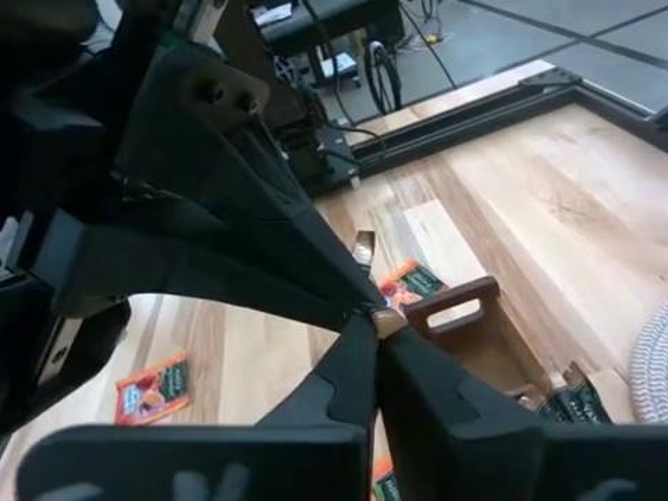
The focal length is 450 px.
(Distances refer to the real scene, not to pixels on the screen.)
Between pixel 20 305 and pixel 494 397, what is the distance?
0.131 metres

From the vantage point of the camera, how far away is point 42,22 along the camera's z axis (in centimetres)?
9.6

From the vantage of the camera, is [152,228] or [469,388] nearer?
[469,388]

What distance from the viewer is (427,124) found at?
64.2 cm

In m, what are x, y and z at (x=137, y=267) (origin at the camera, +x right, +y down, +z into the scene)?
(-0.050, 0.004, 0.113)

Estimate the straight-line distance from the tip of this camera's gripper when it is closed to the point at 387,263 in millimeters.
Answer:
357

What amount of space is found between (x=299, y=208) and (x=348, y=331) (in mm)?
40

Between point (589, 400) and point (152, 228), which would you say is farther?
point (589, 400)

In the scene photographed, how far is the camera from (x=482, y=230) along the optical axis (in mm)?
457

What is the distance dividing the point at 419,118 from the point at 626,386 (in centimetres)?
48.0

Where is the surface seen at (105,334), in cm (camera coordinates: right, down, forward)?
(-8.5, 3.1, 16.6)

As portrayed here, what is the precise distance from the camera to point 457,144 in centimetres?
60.5

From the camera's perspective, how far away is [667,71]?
7.265ft

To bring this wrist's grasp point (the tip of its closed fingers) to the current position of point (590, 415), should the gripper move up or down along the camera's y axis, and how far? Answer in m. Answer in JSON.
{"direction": "down", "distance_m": 0.064}

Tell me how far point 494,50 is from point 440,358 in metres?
3.451

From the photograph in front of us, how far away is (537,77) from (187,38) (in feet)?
2.090

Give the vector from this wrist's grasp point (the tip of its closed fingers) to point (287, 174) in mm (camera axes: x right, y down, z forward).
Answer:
(-23, -41, 22)

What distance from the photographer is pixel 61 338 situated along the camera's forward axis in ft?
0.451

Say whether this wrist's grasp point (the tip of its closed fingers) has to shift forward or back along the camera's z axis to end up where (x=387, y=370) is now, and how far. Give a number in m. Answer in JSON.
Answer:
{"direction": "back", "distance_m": 0.022}

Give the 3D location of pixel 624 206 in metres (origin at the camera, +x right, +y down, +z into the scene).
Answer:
(0.270, -0.041, 0.418)

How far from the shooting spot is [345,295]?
0.117m

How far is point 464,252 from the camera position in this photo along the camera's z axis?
44.0 cm

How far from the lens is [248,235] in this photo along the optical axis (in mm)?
114

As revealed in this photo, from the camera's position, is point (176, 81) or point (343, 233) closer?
point (176, 81)

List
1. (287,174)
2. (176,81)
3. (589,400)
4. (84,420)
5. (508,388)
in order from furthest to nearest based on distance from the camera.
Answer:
(84,420) > (508,388) > (589,400) > (287,174) > (176,81)

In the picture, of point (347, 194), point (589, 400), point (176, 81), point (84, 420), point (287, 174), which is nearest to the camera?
point (176, 81)

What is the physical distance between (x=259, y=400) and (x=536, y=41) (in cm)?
329.6
